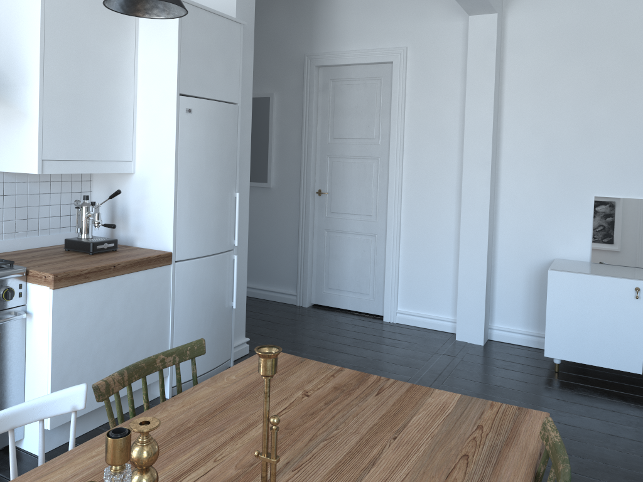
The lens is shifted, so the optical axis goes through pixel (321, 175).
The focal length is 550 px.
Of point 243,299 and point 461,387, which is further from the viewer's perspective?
point 243,299

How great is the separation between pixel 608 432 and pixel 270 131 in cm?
377

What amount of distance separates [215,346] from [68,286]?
4.08ft

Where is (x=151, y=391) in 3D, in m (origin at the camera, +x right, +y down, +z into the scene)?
(-1.00, 1.28, 3.25)

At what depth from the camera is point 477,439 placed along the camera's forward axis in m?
1.49

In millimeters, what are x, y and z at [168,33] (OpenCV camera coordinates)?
(-900, -834, 3255)

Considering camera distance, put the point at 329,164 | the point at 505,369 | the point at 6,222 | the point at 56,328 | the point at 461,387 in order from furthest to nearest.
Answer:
1. the point at 329,164
2. the point at 505,369
3. the point at 461,387
4. the point at 6,222
5. the point at 56,328

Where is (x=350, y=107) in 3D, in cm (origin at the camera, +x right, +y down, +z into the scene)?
(28, -65, 525)

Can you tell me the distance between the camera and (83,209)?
319 centimetres

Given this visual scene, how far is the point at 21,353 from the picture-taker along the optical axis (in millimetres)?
2640

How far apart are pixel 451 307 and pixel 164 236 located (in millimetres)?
2642

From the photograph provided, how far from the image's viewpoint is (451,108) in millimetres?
4744

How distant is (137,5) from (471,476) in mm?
2472

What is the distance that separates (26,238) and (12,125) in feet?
2.25

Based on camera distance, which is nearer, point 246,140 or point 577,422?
point 577,422

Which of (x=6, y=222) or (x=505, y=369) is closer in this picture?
(x=6, y=222)

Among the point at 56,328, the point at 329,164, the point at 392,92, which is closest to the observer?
the point at 56,328

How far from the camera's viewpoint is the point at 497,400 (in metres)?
3.42

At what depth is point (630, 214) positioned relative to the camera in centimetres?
410

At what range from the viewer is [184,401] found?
1.66m

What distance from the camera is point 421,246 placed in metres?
4.88

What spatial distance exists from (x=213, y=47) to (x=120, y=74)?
1.95 ft

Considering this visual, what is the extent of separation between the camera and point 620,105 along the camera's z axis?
4.14 meters
